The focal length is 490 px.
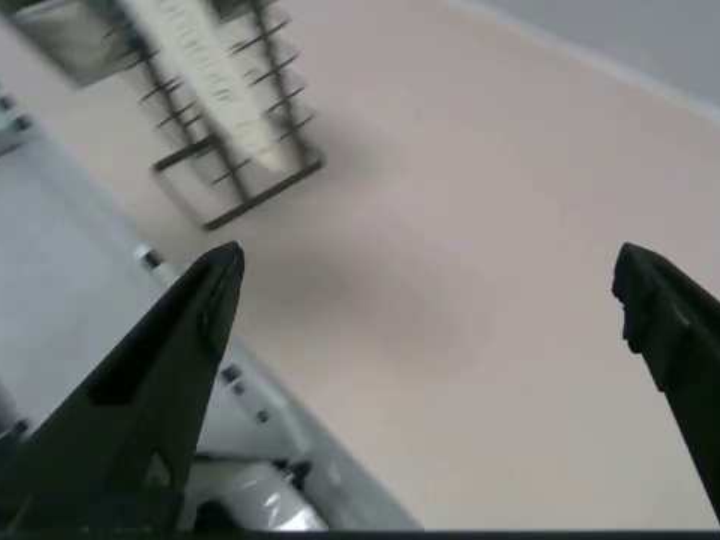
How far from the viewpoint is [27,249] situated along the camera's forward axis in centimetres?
151.6

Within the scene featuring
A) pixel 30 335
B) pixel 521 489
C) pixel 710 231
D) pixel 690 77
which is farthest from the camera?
pixel 30 335

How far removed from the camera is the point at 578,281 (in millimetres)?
415

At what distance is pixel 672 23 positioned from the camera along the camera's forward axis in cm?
55.0

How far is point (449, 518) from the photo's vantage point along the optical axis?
333 millimetres

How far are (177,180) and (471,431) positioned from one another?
376 mm

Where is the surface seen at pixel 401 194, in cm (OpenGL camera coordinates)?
(4.1, 7.5, -48.4)

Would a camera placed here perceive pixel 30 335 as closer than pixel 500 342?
No

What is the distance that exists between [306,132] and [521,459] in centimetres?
38.8

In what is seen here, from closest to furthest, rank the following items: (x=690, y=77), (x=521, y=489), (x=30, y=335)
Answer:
(x=521, y=489), (x=690, y=77), (x=30, y=335)

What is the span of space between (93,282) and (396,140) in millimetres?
1204

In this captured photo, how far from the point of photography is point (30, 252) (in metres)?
1.509

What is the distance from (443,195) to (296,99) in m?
0.219

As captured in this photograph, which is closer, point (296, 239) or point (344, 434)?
point (344, 434)

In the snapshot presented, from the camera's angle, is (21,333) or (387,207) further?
(21,333)

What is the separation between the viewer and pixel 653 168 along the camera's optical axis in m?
0.477

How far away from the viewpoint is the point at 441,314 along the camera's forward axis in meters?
0.411

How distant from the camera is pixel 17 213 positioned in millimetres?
1578

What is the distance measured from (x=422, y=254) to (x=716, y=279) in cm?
26.0

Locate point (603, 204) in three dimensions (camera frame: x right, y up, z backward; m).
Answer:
(0.236, 0.063, -0.457)

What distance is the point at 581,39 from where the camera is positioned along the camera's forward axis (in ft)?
2.022

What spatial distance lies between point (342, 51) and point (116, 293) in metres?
1.068

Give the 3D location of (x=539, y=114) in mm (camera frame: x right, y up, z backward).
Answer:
(199, 173, -529)
